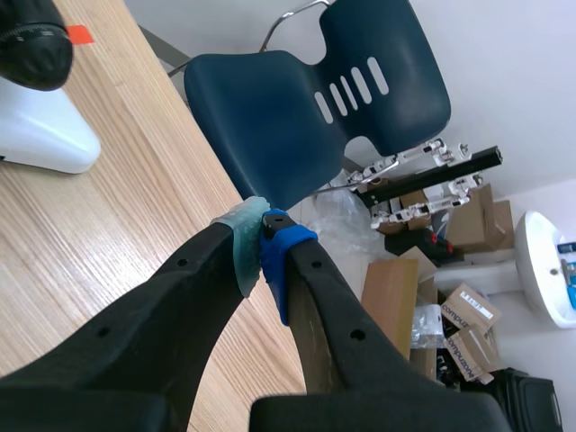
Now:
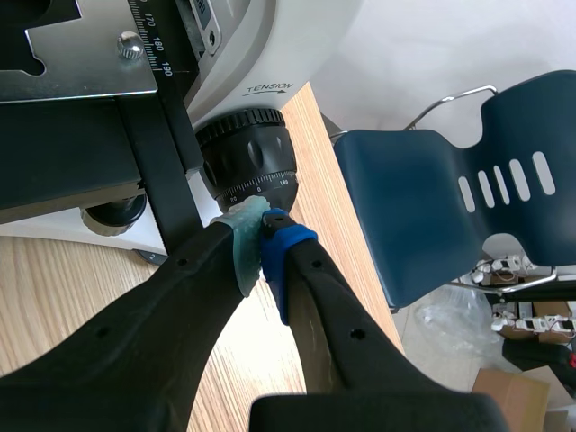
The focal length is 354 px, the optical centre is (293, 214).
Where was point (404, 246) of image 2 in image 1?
[273, 161]
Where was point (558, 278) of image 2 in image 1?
[415, 173]
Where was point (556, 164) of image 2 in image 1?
[386, 65]
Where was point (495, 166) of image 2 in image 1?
[341, 77]
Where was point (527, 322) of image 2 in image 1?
[397, 215]
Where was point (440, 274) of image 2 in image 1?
[311, 182]
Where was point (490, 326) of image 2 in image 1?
[370, 225]
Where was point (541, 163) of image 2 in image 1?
[374, 67]
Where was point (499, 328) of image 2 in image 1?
[377, 225]
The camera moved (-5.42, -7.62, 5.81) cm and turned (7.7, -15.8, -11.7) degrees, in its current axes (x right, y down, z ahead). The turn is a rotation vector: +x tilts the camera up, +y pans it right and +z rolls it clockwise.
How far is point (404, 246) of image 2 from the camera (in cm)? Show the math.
Match in image 1: (273, 161)
Lens distortion: small
Without the rotation = (273, 161) rotated by (-7.7, 15.8, 11.7) degrees = (378, 215)
Parallax in y = 215 - 246 = -31 px
Pixels from centre = 215 - 214 = 1 px
Depth = (focal length * move down - pixels from centre * move ahead) / parallax = (354 * (-7.62) - 1 * 5.81) / (-31) = (-2697.48 - 5.81) / (-31) = -2703.29 / (-31) = 87.2 cm
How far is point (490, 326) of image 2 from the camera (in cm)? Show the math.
Match in image 1: (370, 225)
Lens distortion: small
Without the rotation = (370, 225) rotated by (-7.7, 15.8, 11.7) degrees = (474, 305)
Parallax in y = 305 - 326 = -21 px
Pixels from centre = 305 - 214 = 91 px
Depth = (focal length * move down - pixels from centre * move ahead) / parallax = (354 * (-7.62) - 91 * 5.81) / (-21) = (-2697.48 - 528.71) / (-21) = -3226.19 / (-21) = 153.6 cm
